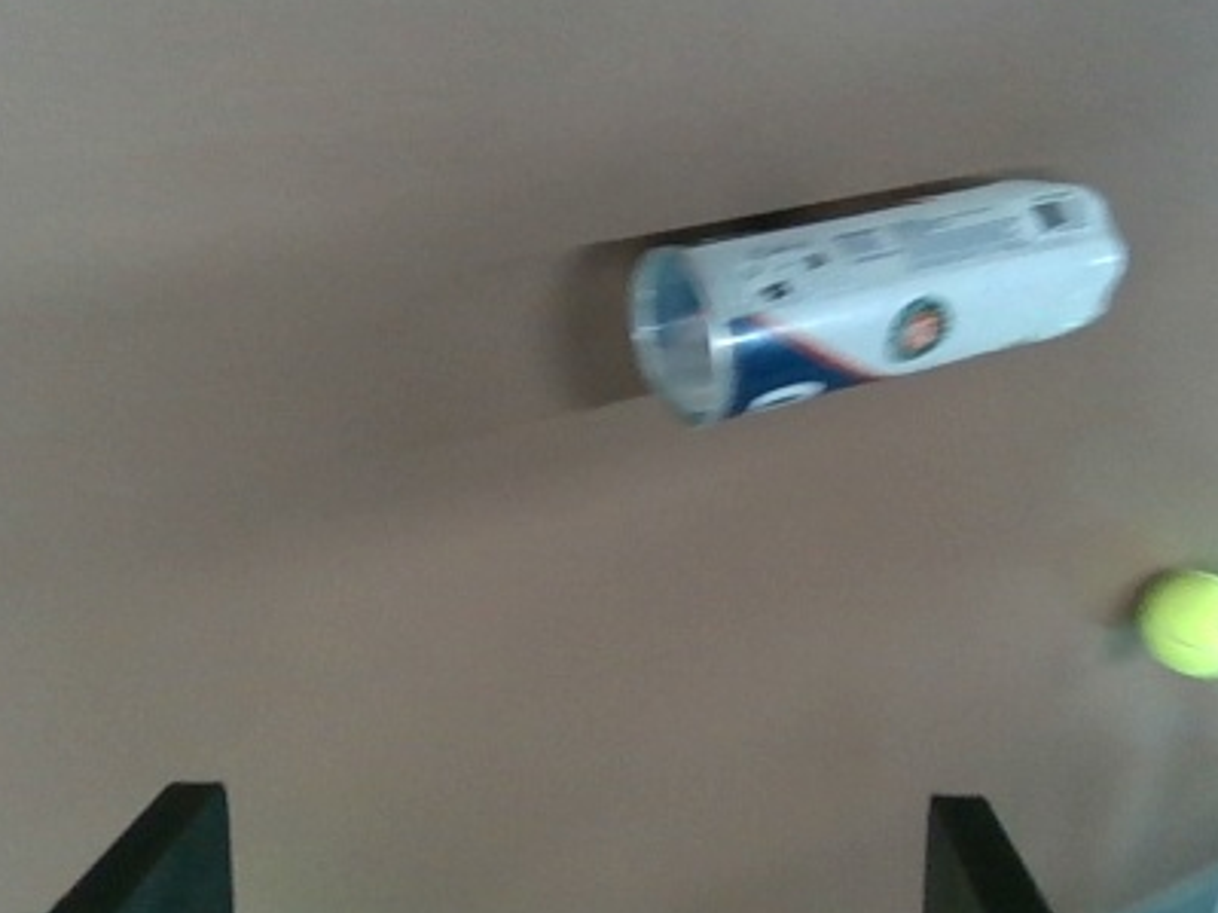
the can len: 8.8 in
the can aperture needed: 2.7 in
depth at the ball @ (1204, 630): 29.4 in
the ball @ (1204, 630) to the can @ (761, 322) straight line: 18.1 in
